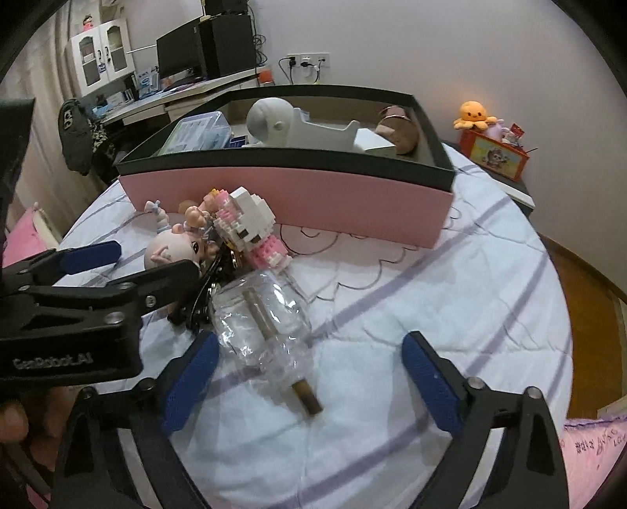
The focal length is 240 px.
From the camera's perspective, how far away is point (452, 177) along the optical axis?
110 millimetres

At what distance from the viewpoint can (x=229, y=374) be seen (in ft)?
0.353

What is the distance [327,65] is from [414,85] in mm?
457

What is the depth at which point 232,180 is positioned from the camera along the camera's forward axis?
0.148 metres

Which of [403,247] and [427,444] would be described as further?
[403,247]

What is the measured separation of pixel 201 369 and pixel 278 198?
0.366ft

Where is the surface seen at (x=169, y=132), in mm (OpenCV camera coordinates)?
(-163, -160, 217)

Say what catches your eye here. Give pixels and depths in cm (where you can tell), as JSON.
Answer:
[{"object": "pink doll", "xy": [173, 247], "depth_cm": 11.9}, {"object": "monitor", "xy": [184, 59]}, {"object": "cork", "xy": [270, 329], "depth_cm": 11.0}, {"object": "orange plush", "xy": [474, 114], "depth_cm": 69.6}]

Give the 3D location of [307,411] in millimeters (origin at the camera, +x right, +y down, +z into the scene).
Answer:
(-1, 64, 95)

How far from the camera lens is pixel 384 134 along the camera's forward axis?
21.2 cm

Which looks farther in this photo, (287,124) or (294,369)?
(287,124)

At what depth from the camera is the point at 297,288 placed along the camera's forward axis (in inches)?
5.39

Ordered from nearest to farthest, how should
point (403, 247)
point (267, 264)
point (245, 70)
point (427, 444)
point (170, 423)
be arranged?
1. point (170, 423)
2. point (427, 444)
3. point (267, 264)
4. point (403, 247)
5. point (245, 70)

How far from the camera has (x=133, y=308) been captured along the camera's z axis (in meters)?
0.070

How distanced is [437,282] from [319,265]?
74 mm

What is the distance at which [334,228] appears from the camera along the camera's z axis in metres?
0.161

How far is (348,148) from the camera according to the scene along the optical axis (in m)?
0.168

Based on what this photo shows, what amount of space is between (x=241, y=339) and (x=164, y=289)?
0.151 ft
